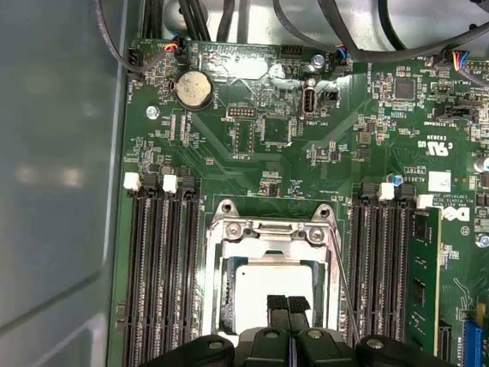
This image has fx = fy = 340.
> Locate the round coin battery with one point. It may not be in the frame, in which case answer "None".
<193, 91>
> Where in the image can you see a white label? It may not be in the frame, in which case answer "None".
<439, 182>
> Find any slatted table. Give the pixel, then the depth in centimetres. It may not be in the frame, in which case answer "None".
None
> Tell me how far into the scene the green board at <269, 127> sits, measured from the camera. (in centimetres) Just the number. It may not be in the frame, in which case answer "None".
19.7
